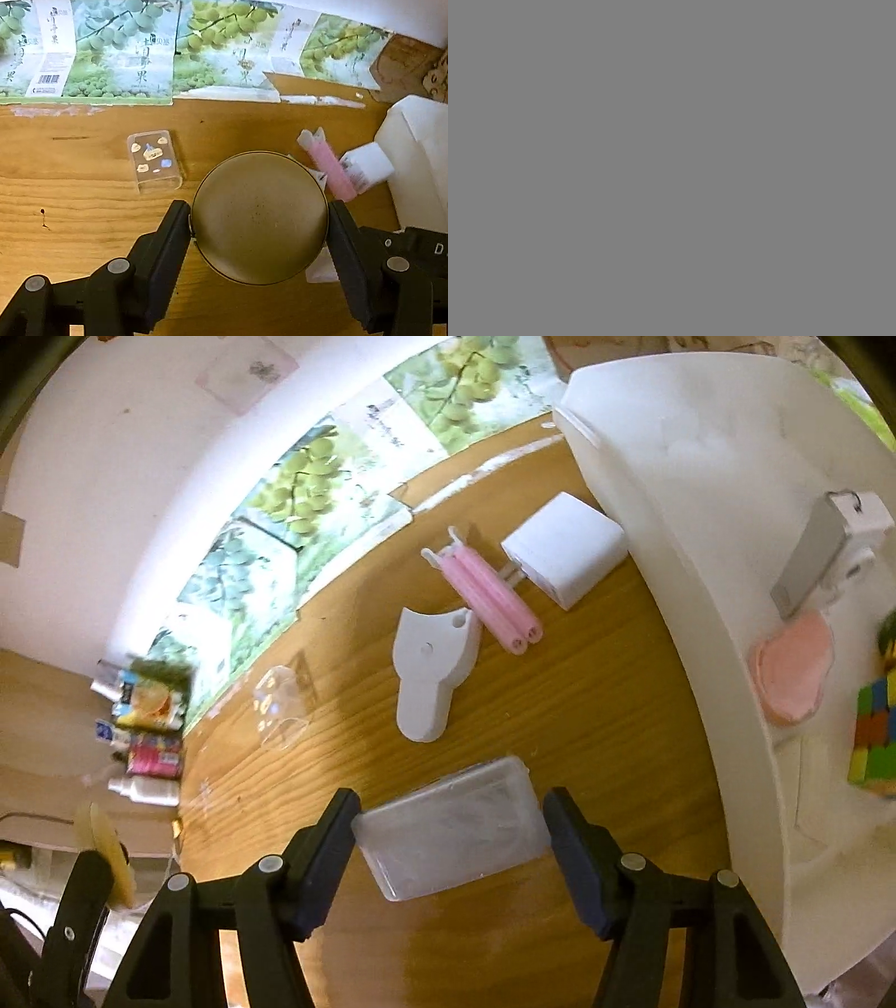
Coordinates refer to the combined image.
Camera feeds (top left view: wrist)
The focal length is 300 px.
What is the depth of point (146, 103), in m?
0.362
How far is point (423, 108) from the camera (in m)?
0.401
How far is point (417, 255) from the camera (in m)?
0.135
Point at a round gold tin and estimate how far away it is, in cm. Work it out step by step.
Pixel: (258, 217)
Endpoints: (190, 218), (327, 218)
Size in the image = 327 - 190 = 137 px
Actual size: about 5.1 cm
Distance = focal length * actual size / size in the image = 300 * 5.1 / 137 = 11.2 cm
